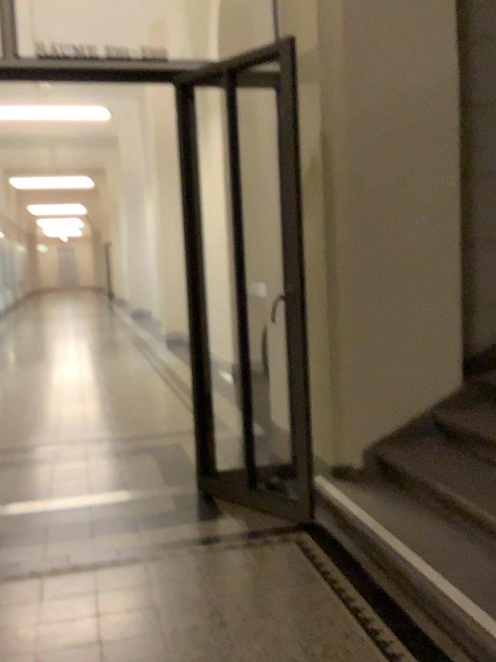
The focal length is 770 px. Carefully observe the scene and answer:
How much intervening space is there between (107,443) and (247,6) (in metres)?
2.79

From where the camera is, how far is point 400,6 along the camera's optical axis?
3.51 metres

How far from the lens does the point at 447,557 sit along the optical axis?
8.61 ft

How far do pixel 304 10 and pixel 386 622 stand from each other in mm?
2685

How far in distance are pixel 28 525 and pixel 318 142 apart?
2234 mm

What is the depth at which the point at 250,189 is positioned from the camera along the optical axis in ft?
15.6

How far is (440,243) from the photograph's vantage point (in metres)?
3.64

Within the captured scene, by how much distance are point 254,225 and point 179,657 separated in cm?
294

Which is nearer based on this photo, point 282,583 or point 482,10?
point 282,583

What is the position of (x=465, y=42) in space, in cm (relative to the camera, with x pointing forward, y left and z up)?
(394, -111, 147)

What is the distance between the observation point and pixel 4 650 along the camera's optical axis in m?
2.44

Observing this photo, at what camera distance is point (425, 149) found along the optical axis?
359cm

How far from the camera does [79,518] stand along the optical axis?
3640mm

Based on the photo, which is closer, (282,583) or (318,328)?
(282,583)

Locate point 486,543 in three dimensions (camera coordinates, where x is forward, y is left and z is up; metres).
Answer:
(2.70, -0.84, -0.75)

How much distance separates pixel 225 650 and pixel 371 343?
1.68 meters

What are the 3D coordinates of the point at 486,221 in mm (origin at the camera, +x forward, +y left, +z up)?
(4037, -1254, 575)

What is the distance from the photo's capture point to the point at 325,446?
3.96 metres

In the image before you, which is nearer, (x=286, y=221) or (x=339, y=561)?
(x=339, y=561)

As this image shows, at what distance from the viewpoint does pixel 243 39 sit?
4.68 metres

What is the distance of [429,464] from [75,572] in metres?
1.51
